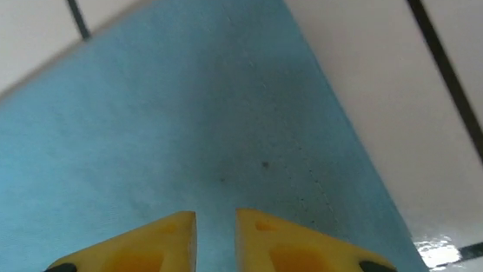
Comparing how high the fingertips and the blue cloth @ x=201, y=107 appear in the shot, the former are lower.
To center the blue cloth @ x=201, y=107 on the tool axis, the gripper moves 0.4 cm to the left and 1.9 cm up.
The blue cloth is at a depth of 11.5 cm.
